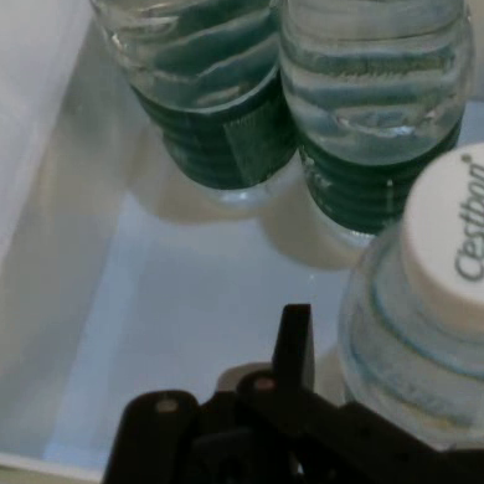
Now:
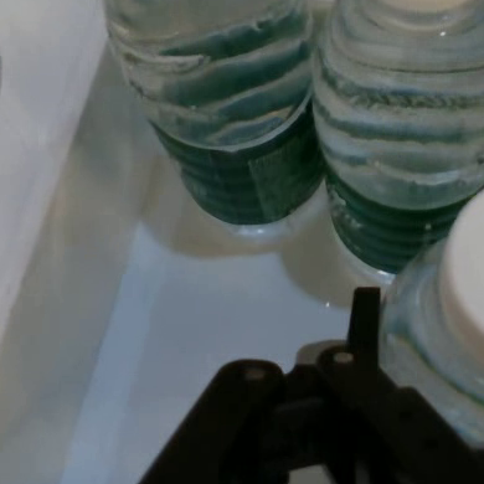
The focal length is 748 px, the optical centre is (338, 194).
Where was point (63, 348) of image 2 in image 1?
[55, 304]
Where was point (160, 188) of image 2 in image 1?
[147, 159]
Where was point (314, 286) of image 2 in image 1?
[293, 249]
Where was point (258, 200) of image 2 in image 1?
[236, 164]
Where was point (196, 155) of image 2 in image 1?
[175, 118]
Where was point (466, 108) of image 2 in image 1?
[416, 68]
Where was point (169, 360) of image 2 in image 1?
[155, 319]
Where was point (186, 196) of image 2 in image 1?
[172, 167]
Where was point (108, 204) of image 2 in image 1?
[96, 171]
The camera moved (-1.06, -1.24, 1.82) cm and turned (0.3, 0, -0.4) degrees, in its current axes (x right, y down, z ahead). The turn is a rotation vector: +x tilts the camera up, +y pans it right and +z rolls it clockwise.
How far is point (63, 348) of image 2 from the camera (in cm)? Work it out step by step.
In image 1: (55, 304)
Lens distortion: small
Without the rotation = (55, 304) rotated by (-0.3, 0, 0.4) degrees = (54, 306)
Disparity in y = 306 - 348 = -42 px
Pixels from centre = 306 - 194 = 112 px
Depth = (focal length * move down - pixels from centre * move ahead) / disparity = (748 * (-1.24) - 112 * 1.82) / (-42) = (-927.52 - 203.84) / (-42) = -1131.36 / (-42) = 26.9 cm
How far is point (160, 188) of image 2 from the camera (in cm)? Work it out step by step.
In image 1: (147, 159)
Lens distortion: small
Without the rotation = (147, 159) rotated by (-0.3, 0, 0.4) degrees = (147, 162)
Disparity in y = 162 - 188 = -26 px
Pixels from centre = 162 - 194 = -32 px
Depth = (focal length * move down - pixels from centre * move ahead) / disparity = (748 * (-1.24) - (-32) * 1.82) / (-26) = (-927.52 - (-58.24)) / (-26) = -869.28 / (-26) = 33.4 cm
